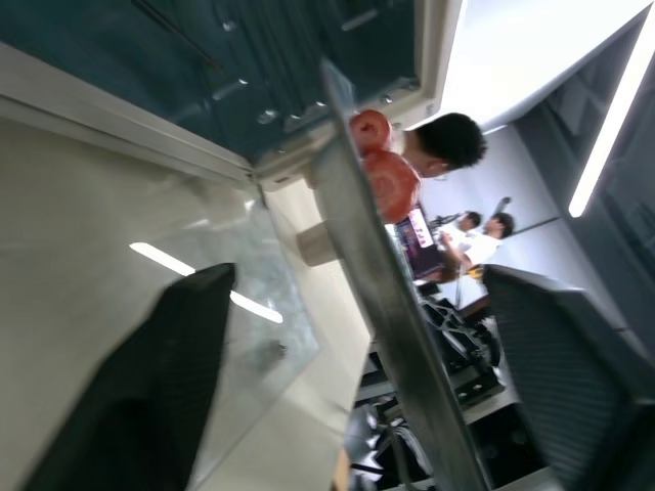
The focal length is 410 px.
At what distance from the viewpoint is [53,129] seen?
0.16m

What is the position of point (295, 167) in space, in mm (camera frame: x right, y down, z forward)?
(-30, -77, 388)

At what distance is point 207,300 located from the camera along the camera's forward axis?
8.2cm

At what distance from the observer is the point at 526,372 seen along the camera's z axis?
0.08 m

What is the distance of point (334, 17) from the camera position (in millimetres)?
306

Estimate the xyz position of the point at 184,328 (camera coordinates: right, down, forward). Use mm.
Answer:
(-25, 15, 71)

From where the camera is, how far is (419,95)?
0.35 m

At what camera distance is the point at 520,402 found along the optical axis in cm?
8.8

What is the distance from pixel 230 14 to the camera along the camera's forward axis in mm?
277

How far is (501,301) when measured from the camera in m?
0.09

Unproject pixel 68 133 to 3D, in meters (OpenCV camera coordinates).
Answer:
(-0.106, -0.047, 0.163)

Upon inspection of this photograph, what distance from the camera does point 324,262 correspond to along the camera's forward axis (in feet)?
1.55
